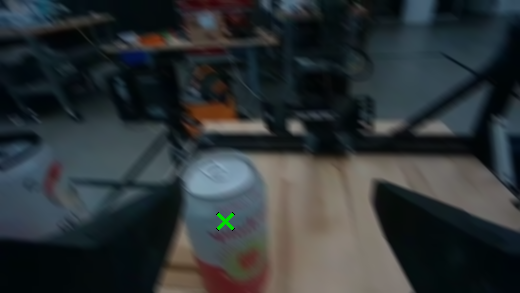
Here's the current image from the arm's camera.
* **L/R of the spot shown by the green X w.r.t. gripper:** left
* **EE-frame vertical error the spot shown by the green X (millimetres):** 48 down
